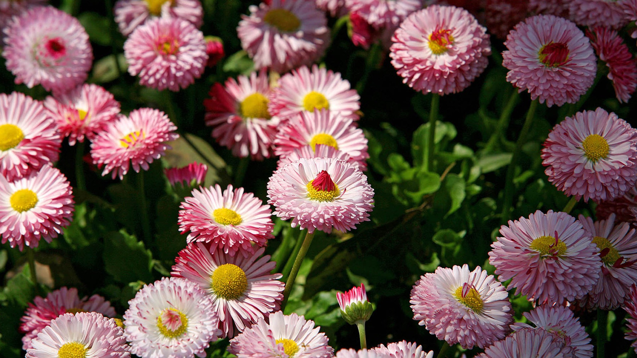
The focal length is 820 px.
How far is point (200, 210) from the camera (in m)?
0.324
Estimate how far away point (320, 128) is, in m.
0.371
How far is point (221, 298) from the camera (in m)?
0.318
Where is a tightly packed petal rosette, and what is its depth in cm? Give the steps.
Pixel: (547, 257)
Endpoints: (491, 244), (599, 270)
Apparent size = √((599 - 491)² + (270 - 244)²) = 111 px
Real size ≈ 4.1 cm
Distance from the camera = focal length × real size / apparent size = 820 × 4.1 / 111 = 30.3 cm
